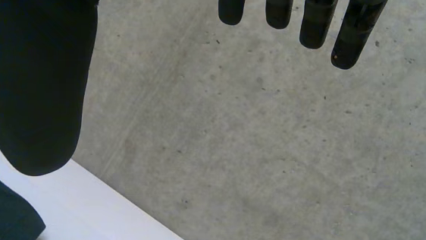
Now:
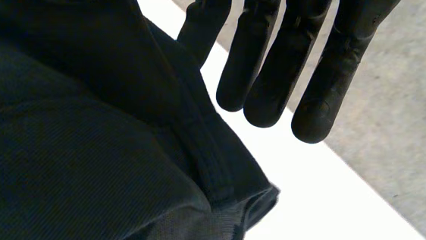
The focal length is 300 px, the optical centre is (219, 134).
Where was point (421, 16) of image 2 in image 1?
[227, 143]
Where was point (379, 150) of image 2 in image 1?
[221, 238]
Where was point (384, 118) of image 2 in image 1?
[220, 214]
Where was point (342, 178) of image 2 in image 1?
out of view
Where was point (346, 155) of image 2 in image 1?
out of view
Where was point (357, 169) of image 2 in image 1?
out of view
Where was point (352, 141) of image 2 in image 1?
[203, 234]
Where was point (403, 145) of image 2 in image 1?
[235, 231]
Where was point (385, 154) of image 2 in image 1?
out of view
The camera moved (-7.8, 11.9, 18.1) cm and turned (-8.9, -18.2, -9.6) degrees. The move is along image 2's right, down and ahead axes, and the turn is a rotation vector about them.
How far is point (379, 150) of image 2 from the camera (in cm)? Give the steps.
Same point in image 1: (221, 238)
Lens distortion: small
Corrected for the turn = (221, 238) rotated by (8.9, 18.2, 9.6) degrees = (303, 198)
Shift in x = 303 − 379 = -76 px
Pixels from centre = 303 − 219 = 84 px
Depth = (focal length × move right − pixels from centre × move ahead) / shift = (300 × (-7.8) − 84 × 18.1) / (-76) = (-2340 − 1520.4) / (-76) = -3860.4 / (-76) = 50.8 cm
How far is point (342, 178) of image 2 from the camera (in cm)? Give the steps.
Same point in image 1: out of view, so can't triangulate
Depth ≈ 47.3 cm
